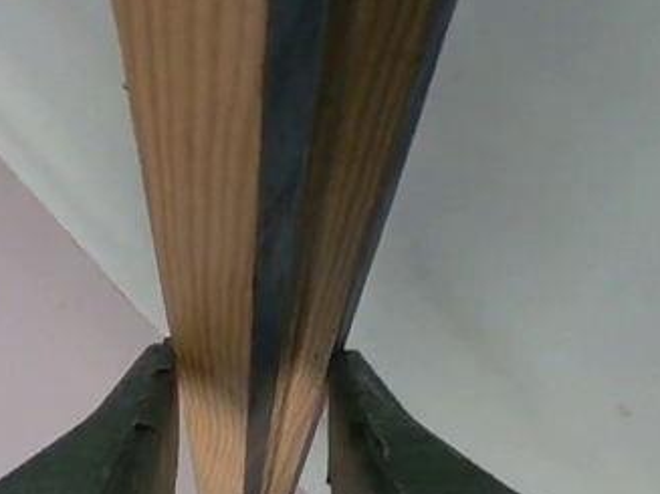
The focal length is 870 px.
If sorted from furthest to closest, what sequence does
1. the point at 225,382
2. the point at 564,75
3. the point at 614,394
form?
the point at 614,394
the point at 225,382
the point at 564,75

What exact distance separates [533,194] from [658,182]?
0.020 metres

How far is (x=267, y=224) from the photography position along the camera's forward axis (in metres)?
0.085

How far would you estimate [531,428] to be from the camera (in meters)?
0.177

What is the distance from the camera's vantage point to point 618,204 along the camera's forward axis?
11.1cm

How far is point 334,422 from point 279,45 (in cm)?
8.0

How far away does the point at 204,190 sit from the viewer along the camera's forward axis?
84 millimetres

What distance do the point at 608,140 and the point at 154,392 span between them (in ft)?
0.213

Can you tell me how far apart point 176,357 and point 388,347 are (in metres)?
0.077

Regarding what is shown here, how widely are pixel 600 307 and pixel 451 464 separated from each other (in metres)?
0.049

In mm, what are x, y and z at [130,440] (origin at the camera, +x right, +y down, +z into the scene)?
(-23, 22, 96)

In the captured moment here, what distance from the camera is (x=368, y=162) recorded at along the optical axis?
89 mm

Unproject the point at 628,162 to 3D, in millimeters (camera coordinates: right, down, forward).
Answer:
(35, -10, 104)

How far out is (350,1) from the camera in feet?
0.220

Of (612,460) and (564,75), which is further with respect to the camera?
(612,460)

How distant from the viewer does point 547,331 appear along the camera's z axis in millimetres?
145

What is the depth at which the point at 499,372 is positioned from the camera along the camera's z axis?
169mm

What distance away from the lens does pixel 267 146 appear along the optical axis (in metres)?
0.074

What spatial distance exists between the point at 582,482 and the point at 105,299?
0.253 meters

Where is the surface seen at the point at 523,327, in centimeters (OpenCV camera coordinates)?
(3.2, 1.4, 15.0)

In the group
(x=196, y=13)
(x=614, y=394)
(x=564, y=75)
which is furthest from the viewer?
(x=614, y=394)

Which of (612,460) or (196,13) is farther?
(612,460)
